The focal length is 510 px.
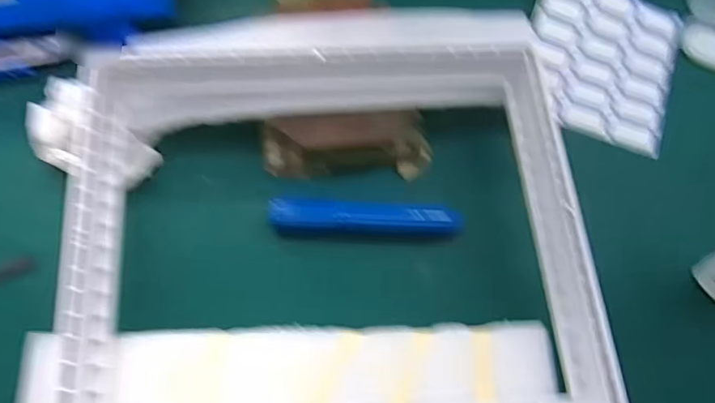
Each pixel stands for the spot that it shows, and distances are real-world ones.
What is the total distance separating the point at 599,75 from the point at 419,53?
189 mm

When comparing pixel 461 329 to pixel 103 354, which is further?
pixel 461 329

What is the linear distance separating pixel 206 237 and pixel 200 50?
0.136 meters

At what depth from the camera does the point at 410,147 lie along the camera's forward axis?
0.414 metres

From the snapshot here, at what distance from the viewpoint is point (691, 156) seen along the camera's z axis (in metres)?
0.564

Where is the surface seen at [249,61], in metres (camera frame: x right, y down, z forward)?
(-0.076, -0.097, 0.368)

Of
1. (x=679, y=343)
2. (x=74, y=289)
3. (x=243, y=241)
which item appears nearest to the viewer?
(x=74, y=289)

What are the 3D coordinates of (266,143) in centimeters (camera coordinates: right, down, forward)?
(-7.2, -4.4, 40.7)

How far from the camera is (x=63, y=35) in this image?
1.386 ft

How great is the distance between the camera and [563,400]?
319 millimetres

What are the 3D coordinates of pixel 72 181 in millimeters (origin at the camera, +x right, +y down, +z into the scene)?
(-177, -12, 315)

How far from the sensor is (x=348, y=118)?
391mm

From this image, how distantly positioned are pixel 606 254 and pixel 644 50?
39.0 centimetres

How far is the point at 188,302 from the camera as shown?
37.4cm

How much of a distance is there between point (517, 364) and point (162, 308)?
0.251 m

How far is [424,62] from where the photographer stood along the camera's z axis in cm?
38.5

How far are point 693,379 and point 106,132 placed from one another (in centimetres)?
79.6

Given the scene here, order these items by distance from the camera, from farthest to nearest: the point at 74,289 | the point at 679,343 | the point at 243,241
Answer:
1. the point at 679,343
2. the point at 243,241
3. the point at 74,289

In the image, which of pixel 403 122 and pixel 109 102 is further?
pixel 403 122

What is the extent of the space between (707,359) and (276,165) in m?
0.659

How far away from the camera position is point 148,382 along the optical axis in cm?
30.2

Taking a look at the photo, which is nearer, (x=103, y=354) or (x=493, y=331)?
(x=103, y=354)

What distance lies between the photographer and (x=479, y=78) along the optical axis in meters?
0.399
